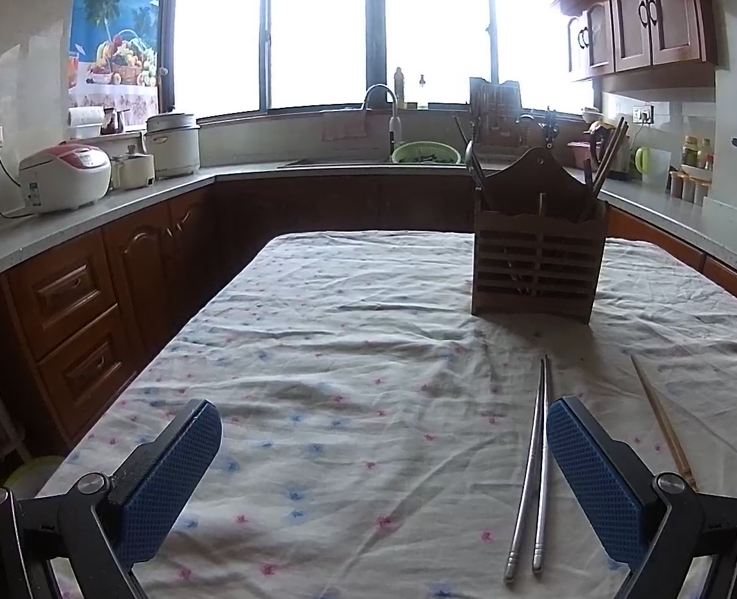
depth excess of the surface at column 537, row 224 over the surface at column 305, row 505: 170 mm.
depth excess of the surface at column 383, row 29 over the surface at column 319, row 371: 1532 mm.
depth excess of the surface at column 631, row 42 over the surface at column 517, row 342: 681 mm.
